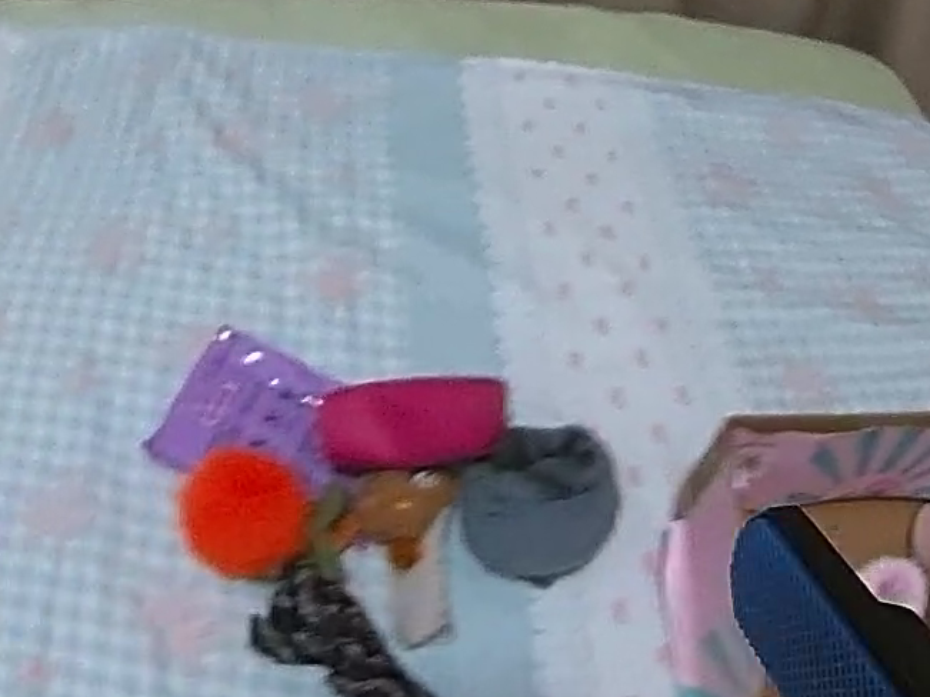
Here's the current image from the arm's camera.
1. what depth is the purple packet at
Measure in millimetres. No need to be exact.
It's about 572 mm away.
2. what depth is the magenta pouch at
Measure in millimetres. No need to be exact.
It's about 491 mm away.
3. what depth is the orange pompom at
Measure in millimetres. No need to be exact.
It's about 467 mm away.
4. what depth is the grey cloth at
Measure in millimetres. No need to be exact.
It's about 468 mm away.
5. Is the orange pompom small enough across to fit a 200 mm opening? (yes/no)
Yes.
6. With the gripper opened to 35 mm, will the magenta pouch fit between the fingers? (yes/no)
No.
7. What is the real-world size of the magenta pouch at its longest in millimetres? No need to be exact.
Around 110 mm long.
